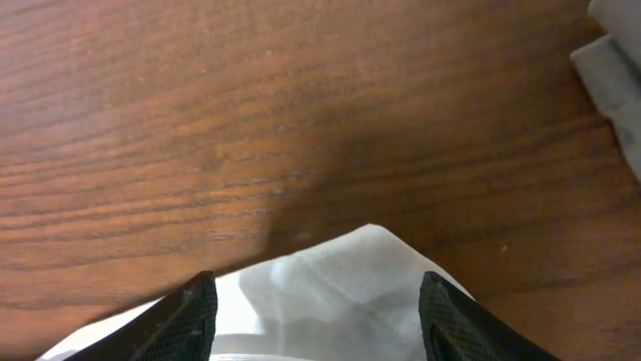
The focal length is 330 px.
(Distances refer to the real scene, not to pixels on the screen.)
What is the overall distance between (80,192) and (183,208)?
0.055 meters

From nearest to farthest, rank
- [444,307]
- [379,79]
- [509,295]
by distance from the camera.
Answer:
[444,307] < [509,295] < [379,79]

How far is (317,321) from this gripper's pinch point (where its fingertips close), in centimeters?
2.2

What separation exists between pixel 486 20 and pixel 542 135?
4.4 cm

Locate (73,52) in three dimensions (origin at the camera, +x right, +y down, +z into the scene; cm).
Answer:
(-12.1, -6.2, 15.9)

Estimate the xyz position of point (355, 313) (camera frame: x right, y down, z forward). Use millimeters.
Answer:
(13, 45, 109)

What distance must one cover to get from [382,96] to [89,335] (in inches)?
6.00

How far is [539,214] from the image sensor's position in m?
0.100

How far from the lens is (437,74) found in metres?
0.114

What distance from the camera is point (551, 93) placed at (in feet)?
0.341

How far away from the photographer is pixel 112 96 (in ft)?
0.489

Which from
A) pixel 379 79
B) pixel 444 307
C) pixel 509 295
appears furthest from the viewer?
pixel 379 79

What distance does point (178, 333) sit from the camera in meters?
0.070

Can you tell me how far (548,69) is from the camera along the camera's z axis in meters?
0.105

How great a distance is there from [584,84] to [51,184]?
21.8 centimetres

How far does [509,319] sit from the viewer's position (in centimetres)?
9.8

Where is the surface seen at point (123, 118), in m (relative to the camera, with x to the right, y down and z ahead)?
(-0.087, -0.027, 0.146)

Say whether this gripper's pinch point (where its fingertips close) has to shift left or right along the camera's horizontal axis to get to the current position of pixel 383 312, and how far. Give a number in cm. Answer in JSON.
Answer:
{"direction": "right", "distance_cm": 2.2}

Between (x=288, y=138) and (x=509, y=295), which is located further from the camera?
(x=288, y=138)

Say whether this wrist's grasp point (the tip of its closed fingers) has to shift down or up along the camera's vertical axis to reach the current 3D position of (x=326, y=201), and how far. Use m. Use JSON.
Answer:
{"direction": "up", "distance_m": 0.027}

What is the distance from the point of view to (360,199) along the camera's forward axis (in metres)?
0.115

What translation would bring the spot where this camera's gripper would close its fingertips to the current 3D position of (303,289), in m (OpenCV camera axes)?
(-0.005, 0.004, 0.020)

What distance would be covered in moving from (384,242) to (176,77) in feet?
0.365

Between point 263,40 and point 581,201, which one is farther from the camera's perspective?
point 263,40

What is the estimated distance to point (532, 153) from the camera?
10.3cm

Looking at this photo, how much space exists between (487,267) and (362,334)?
4.6 cm

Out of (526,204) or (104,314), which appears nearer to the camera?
(526,204)
